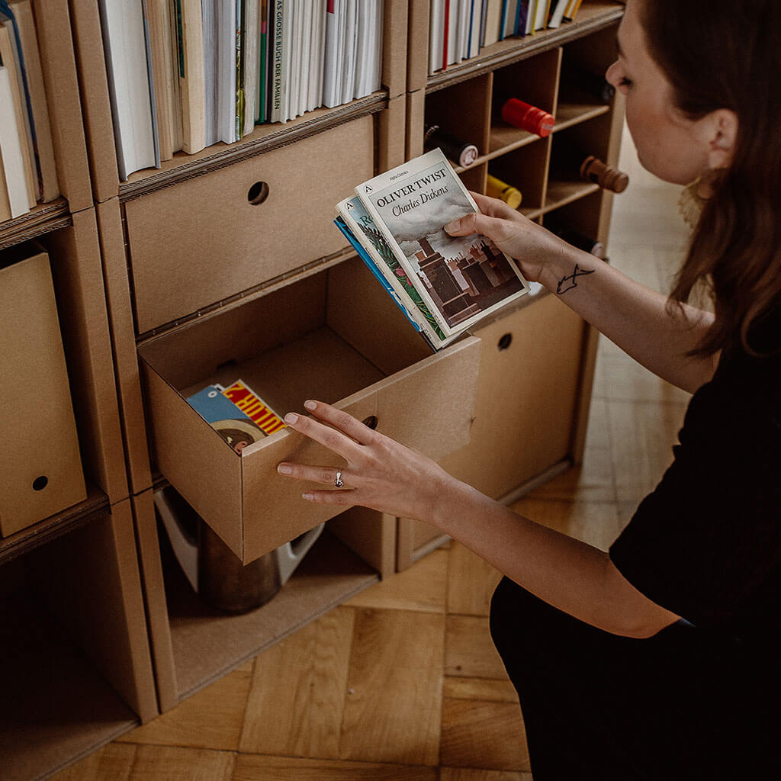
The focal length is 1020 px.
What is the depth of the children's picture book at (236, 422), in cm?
141.4
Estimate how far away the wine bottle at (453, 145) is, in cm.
143.8
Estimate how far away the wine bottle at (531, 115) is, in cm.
150.7
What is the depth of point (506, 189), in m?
1.58
